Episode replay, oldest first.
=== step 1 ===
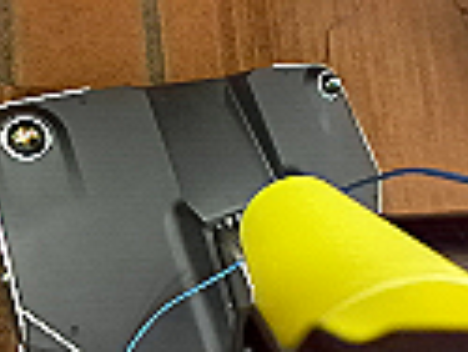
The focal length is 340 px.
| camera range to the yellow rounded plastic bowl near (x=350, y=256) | 11.7 cm |
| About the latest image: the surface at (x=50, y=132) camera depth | 39.9 cm |
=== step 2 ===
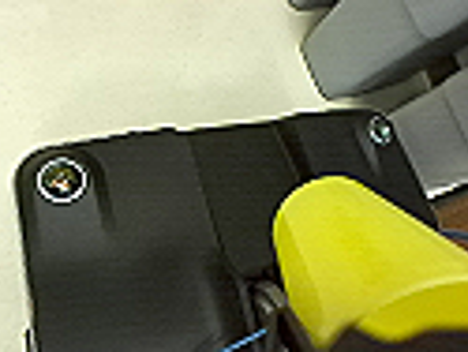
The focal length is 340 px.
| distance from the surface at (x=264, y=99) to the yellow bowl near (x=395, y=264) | 83.2 cm |
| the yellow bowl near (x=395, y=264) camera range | 12.7 cm |
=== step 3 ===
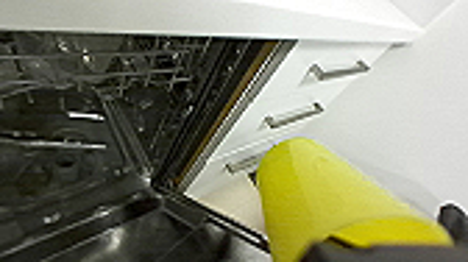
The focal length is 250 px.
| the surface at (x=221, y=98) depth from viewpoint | 53.8 cm |
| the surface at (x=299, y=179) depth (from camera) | 14.5 cm |
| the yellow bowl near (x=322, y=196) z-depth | 12.5 cm |
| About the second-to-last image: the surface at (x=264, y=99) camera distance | 92.2 cm |
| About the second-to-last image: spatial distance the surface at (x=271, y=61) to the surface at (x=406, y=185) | 52.2 cm |
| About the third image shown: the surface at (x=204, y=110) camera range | 57.9 cm |
